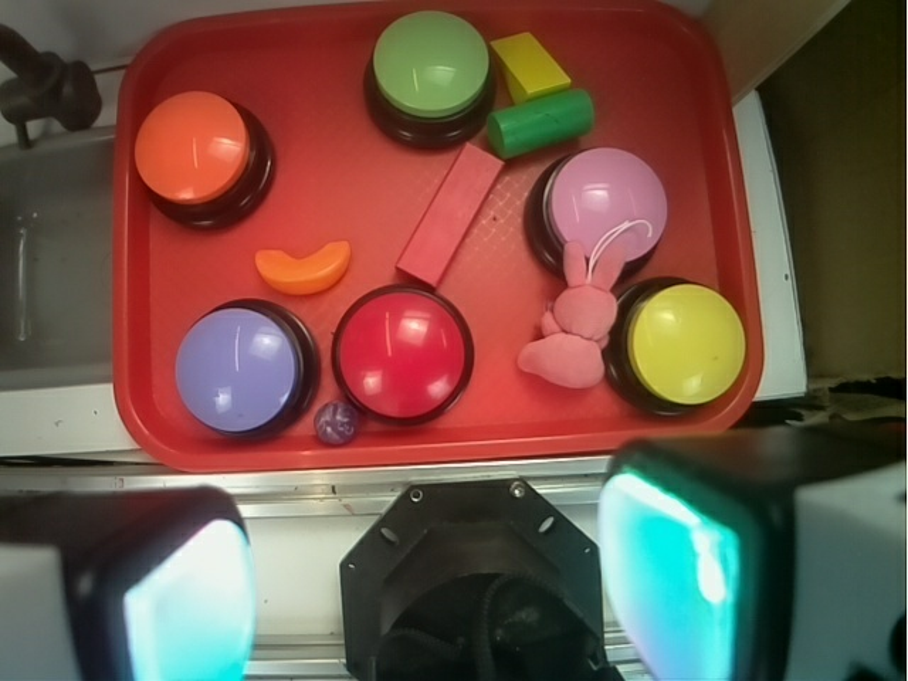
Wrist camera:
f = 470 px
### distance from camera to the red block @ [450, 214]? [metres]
Around 0.288m

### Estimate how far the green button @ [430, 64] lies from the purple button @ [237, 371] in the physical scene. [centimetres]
Around 21.5cm

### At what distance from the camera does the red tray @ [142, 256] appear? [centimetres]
Around 29.4cm

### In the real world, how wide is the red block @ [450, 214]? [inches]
Around 1.1in

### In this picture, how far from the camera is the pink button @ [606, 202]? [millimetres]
Around 267mm

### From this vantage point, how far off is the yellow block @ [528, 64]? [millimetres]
Around 291mm

